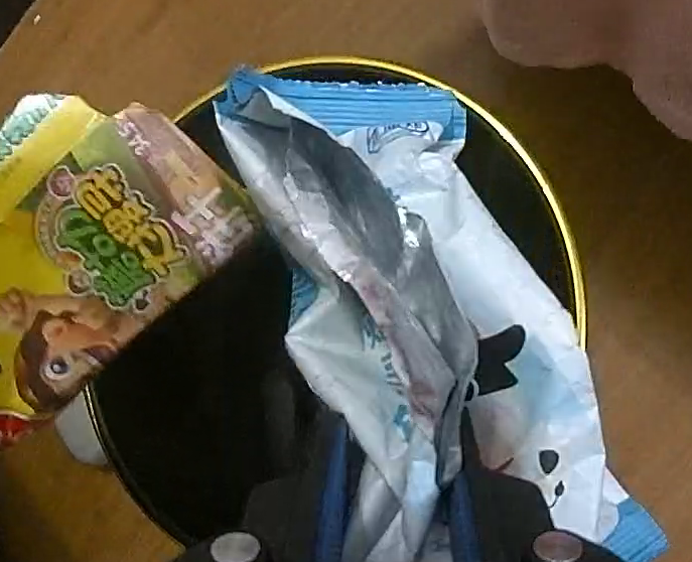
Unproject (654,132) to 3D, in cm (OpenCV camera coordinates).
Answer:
(25.1, -12.3, 45.3)

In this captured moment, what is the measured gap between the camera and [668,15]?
19.6cm

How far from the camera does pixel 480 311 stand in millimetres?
114

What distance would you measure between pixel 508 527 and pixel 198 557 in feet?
0.144

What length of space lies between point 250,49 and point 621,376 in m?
0.457

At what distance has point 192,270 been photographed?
0.578ft

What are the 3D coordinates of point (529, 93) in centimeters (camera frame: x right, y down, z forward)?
(15.3, -16.0, 49.1)

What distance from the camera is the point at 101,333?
0.556 ft

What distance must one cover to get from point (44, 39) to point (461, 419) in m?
0.799

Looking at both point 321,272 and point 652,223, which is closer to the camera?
point 321,272

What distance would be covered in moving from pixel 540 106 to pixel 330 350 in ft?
1.427

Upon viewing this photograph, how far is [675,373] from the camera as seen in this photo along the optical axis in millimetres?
422

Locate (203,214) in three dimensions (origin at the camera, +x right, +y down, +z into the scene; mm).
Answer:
(-41, -19, 175)

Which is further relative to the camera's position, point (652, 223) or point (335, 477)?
point (652, 223)

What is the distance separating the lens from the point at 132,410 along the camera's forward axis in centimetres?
30.7

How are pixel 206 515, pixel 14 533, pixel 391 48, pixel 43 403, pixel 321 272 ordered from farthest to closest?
pixel 14 533, pixel 391 48, pixel 206 515, pixel 43 403, pixel 321 272

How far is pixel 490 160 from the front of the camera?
0.259 meters

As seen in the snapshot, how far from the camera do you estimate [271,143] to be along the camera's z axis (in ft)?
0.478

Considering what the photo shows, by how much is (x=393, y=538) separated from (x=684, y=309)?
0.414 m

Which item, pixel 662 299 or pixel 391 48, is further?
pixel 391 48

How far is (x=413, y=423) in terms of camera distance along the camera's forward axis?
0.100 m

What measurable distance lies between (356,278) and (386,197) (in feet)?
0.060

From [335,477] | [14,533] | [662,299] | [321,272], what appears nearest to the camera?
[335,477]
